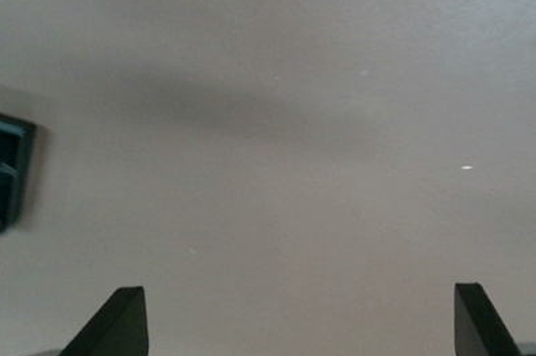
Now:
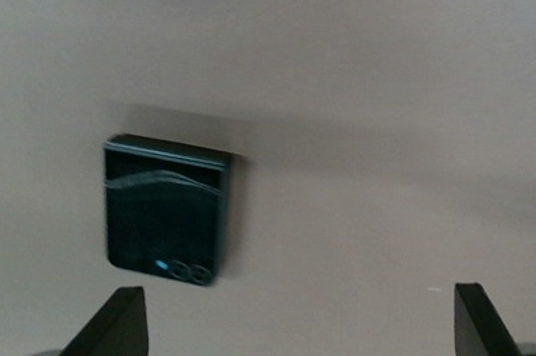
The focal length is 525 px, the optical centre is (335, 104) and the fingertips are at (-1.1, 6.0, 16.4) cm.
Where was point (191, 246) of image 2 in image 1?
out of view
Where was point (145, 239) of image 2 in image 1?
out of view
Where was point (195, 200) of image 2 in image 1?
out of view
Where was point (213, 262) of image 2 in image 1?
[7, 213]
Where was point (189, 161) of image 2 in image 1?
out of view
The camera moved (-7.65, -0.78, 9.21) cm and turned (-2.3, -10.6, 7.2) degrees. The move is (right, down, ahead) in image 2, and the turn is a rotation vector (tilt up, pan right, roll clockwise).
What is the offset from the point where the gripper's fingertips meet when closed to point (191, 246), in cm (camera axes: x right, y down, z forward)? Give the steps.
In image 1: out of view, so can't triangulate
Depth by eye ≈ 30.3 cm
Right of the camera = (x − centre x) × depth / focal length = (191 − 335) × 30.3 / 525 = -8.3 cm
Down from the camera = (y − centre y) × depth / focal length = (246 − 104) × 30.3 / 525 = 8.2 cm
From the fingertips = (right, down, depth) − fingertips = (-8.3, 8.2, 30.3) − (-1.1, 6.0, 16.4) = (-7.2, 2.2, 13.9) cm
Would the fingertips close on that exact spot? no
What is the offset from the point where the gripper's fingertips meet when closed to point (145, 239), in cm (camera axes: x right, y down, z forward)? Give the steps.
In image 1: out of view, so can't triangulate
Depth by eye ≈ 30.5 cm
Right of the camera = (x − centre x) × depth / focal length = (145 − 335) × 30.5 / 525 = -11.0 cm
Down from the camera = (y − centre y) × depth / focal length = (239 − 104) × 30.5 / 525 = 7.8 cm
From the fingertips = (right, down, depth) − fingertips = (-11.0, 7.8, 30.5) − (-1.1, 6.0, 16.4) = (-9.9, 1.8, 14.1) cm
Would the fingertips close on that exact spot? no
